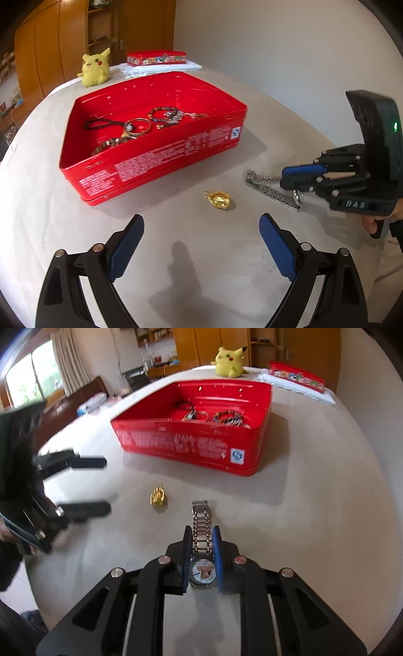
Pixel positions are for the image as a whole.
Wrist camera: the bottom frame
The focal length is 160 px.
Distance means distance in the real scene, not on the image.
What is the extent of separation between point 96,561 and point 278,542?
0.204 m

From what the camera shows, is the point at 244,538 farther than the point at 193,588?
Yes

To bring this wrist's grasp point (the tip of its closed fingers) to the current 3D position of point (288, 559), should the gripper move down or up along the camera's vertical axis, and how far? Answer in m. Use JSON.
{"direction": "down", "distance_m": 0.027}

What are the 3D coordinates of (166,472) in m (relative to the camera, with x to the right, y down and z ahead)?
(-0.050, -0.029, 0.209)

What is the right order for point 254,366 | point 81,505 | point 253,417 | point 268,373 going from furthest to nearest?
point 254,366, point 268,373, point 253,417, point 81,505

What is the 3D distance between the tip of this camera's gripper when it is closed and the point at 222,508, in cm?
4.5

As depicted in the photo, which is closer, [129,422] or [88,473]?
[129,422]

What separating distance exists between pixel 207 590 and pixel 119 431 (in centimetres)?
25.9

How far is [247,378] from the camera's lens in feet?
1.735

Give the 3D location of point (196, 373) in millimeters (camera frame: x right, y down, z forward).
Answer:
(-34, -664, 668)

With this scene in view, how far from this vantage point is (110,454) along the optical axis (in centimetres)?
26.5

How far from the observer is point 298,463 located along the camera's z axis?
0.621ft

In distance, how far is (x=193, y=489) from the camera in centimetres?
18.5

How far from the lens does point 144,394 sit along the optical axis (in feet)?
1.650

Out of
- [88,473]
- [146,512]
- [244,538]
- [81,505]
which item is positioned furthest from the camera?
[88,473]

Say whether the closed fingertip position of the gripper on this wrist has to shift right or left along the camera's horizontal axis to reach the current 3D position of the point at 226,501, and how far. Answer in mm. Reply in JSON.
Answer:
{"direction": "right", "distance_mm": 25}

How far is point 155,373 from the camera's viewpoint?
2.024 meters

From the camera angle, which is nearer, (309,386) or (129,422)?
(129,422)

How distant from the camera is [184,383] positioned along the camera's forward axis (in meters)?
0.322

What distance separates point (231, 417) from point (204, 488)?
0.172 meters

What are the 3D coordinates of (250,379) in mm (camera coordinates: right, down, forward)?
(210, -490, 508)

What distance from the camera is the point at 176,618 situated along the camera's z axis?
0.102 m

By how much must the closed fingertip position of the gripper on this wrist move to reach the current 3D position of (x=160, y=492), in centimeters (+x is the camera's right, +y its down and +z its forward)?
(-5.1, -3.8, 5.0)

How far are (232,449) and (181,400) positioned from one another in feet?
0.991

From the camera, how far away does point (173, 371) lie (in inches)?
74.80

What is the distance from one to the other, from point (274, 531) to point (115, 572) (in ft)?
0.463

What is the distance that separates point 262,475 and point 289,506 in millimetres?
54
